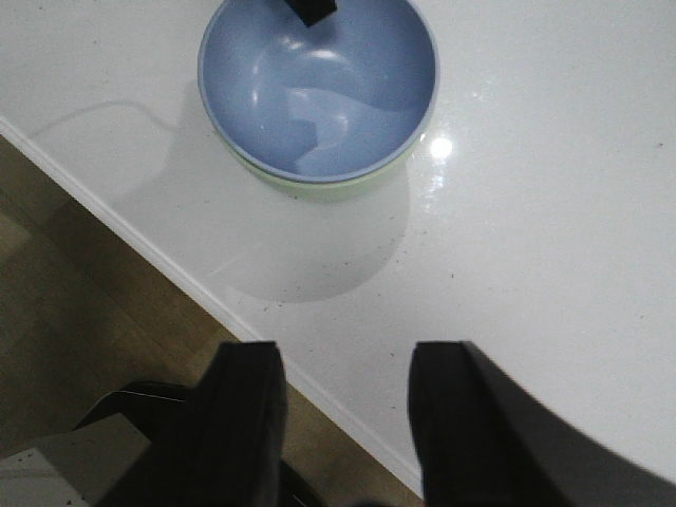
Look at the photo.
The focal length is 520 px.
Quick one: the spot at pixel <68, 304> or the spot at pixel <284, 254>, which is farther out from the camera? Answer in a sentence.
In terms of distance to the camera, between the spot at pixel <284, 254> and the spot at pixel <68, 304> the larger belongs to the spot at pixel <68, 304>.
How far off is the spot at pixel <18, 462> from whoever took this picture? Answer in a sentence.
The z-distance from the camera to the spot at pixel <18, 462> is 612 mm.
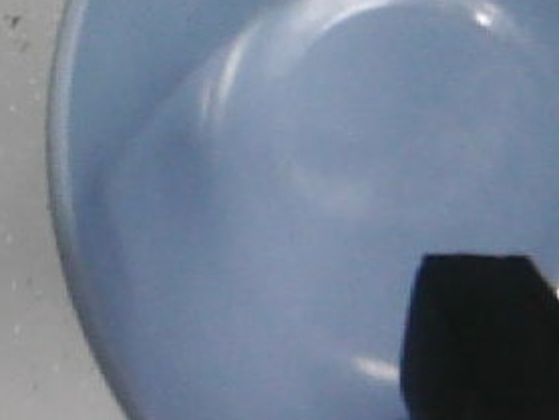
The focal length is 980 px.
Quick one: the spot at pixel <483, 340> or the spot at pixel <21, 214>, which is farther out from the camera? Answer in a sentence.
In terms of distance to the camera, between the spot at pixel <21, 214> and the spot at pixel <483, 340> the larger belongs to the spot at pixel <21, 214>.
How far off is the spot at pixel <173, 210> from whoever took this picture? Answer in a sentence.
The z-distance from the camera to the spot at pixel <173, 210> is 181 mm.
